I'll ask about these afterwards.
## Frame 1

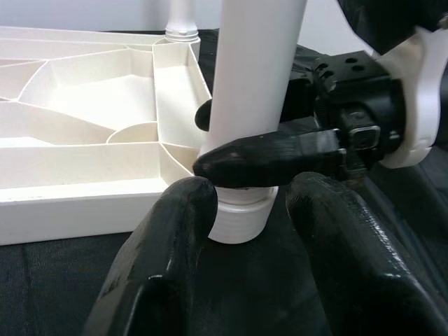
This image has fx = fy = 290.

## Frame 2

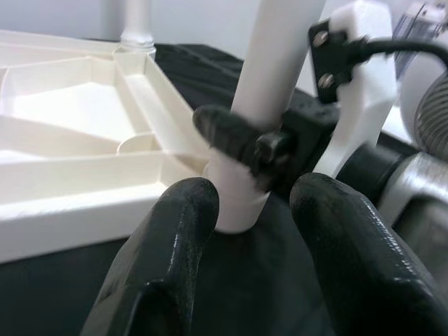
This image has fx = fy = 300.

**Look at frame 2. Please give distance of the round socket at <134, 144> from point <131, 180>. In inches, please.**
My estimate is 1.8 inches.

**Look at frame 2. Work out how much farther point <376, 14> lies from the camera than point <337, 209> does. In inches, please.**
Estimated 2.5 inches.

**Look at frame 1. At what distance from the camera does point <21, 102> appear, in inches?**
Maybe 8.3 inches.

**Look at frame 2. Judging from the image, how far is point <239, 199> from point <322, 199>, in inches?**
It's about 5.4 inches.

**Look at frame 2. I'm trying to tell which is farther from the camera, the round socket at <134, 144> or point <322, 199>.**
Farther: the round socket at <134, 144>

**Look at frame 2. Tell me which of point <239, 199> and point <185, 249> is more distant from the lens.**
Point <239, 199> is the more distant one.

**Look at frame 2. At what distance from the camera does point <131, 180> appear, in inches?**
Its depth is about 8.4 inches.

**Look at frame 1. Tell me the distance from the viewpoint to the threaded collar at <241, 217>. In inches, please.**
Around 6.6 inches.

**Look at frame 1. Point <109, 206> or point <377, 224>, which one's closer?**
The closer one is point <377, 224>.

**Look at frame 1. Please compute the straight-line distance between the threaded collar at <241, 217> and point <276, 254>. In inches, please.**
~1.5 inches

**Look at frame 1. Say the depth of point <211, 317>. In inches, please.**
Approximately 5.8 inches.

